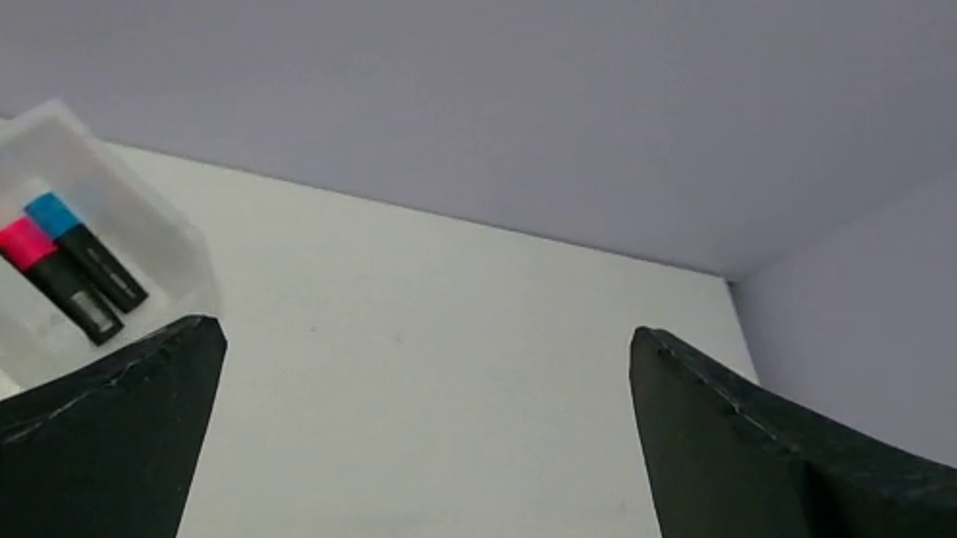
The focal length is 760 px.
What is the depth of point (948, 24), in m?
0.62
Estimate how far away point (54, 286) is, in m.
0.52
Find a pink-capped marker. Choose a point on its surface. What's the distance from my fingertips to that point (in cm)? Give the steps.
Where the fingertips would meet: pixel (420, 338), depth ~ 14.9 cm
Pink-capped marker: pixel (24, 245), depth ~ 52.3 cm
Ahead = object depth - fingertip depth = 52.3 - 14.9 = 37.4 cm
Right of the fingertips ~ -29.1 cm
Down from the fingertips ~ -2.2 cm
Straight-line distance = sqrt(ahead**2 + right**2 + down**2) = sqrt(37.4**2 + (-29.1)**2 + (-2.2)**2) = 47.4 cm
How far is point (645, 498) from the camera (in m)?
0.76
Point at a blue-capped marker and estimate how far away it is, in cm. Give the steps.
Position in the image: (51, 213)
Opposite edges: (37, 199), (137, 305)
Span in the image = sqrt((137 - 37)**2 + (305 - 199)**2) = 146 px
Real span ~ 10.6 cm
Depth = focal length * real span / span in the image = 760 * 10.6 / 146 = 55.2 cm
